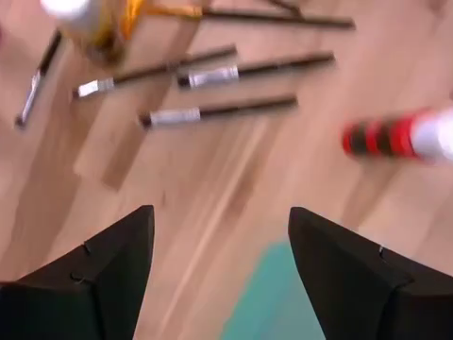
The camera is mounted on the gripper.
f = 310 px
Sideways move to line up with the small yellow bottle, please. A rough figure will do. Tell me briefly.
Around 3 in left.
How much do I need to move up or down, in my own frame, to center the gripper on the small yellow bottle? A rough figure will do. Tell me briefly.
Approximately 3 in up.
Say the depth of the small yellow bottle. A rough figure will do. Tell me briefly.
7 in.
